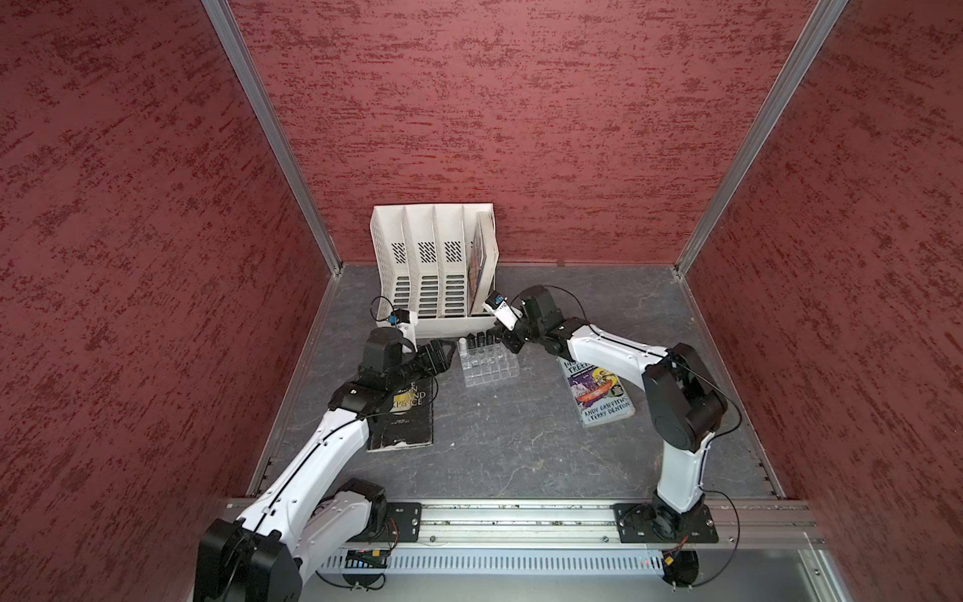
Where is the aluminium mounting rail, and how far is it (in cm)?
(460, 525), 76.2 cm
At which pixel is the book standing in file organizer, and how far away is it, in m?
(483, 245), 0.938 m
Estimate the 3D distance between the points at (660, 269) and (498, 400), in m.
0.726
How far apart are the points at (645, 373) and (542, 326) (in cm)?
25.3
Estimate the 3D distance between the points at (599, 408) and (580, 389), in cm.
6.5
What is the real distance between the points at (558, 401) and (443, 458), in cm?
31.6
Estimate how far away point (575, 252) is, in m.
1.236
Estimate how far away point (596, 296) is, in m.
1.159
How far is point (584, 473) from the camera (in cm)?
82.5
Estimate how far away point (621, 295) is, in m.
1.158
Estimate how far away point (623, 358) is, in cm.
57.6
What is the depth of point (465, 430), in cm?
88.7
